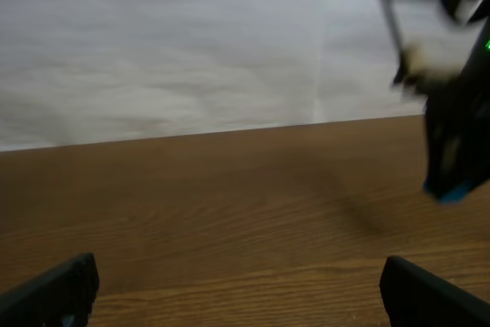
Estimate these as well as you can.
- Relative to the gripper, how far over to the left or right is the blue cube near x=452, y=194? Give it in millimetres. Use a full sentence.
- With respect to the gripper tips, the lateral displacement of the blue cube near x=452, y=194 is 186 mm right.
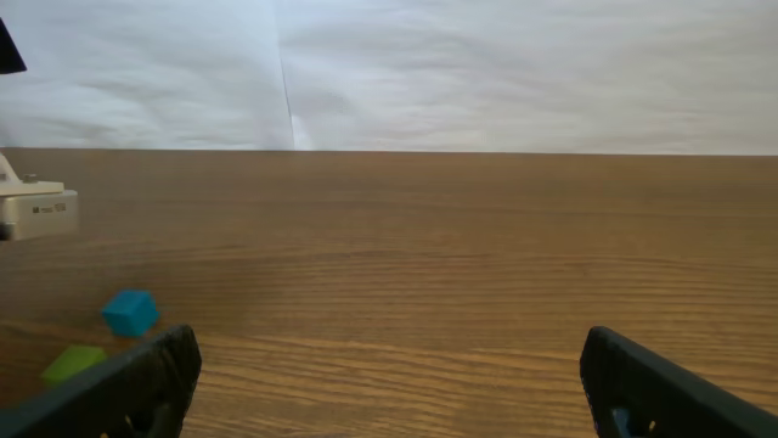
- Relative to the gripper, how far over to the left or right is the blue cube near x=129, y=312? Give it in millimetres. Use a full sentence.
- With respect to the gripper tips, the lateral displacement of the blue cube near x=129, y=312 is 212 mm left.
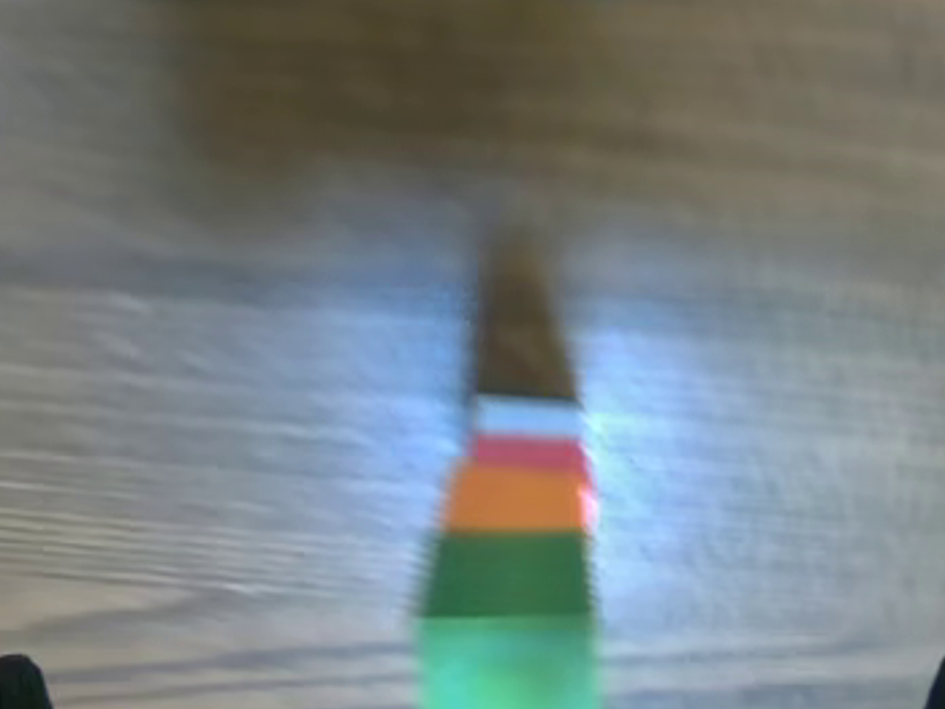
- Relative to the gripper, how far over to the left or right is the green cube near x=506, y=688? Give it in millimetres. Use a full sentence.
- With respect to the gripper tips, the lateral displacement of the green cube near x=506, y=688 is 4 mm right.
